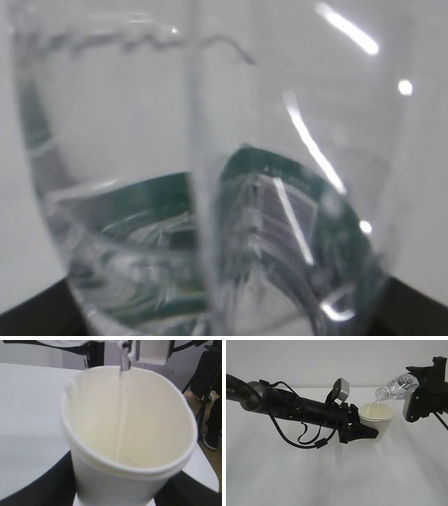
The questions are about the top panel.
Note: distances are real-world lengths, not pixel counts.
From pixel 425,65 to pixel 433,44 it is 24 millimetres.
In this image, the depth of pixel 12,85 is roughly 292 millimetres.
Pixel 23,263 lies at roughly 299 millimetres from the camera.
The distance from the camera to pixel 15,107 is 296 millimetres.
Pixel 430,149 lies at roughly 317 millimetres from the camera.
